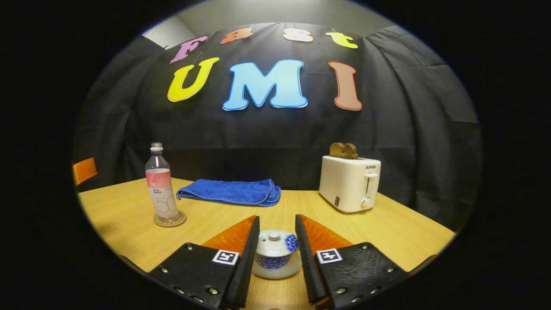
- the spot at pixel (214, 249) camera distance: 7cm
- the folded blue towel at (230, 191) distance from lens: 43cm
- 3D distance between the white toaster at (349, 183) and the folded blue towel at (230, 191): 37cm
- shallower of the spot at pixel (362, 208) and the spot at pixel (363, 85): the spot at pixel (362, 208)
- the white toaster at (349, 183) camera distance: 31cm
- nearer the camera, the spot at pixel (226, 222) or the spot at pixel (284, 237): the spot at pixel (284, 237)
